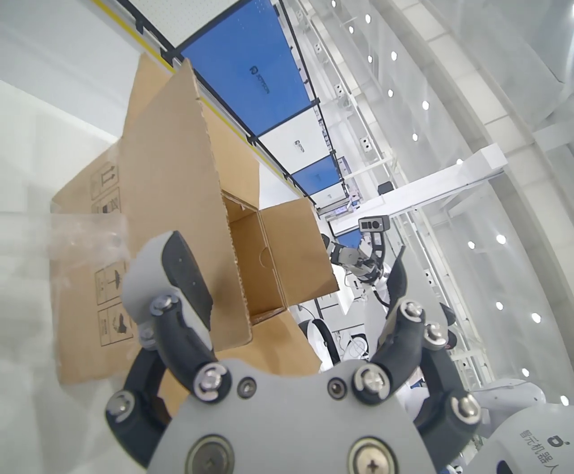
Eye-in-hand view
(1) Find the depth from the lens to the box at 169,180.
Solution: Somewhere near 6.7 in.
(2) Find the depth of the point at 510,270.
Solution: Somewhere near 177.2 in.
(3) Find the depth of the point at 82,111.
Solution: Somewhere near 37.8 in.
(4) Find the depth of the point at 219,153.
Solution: Somewhere near 14.5 in.
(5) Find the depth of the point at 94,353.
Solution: Somewhere near 7.3 in.
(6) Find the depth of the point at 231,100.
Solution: Somewhere near 95.8 in.
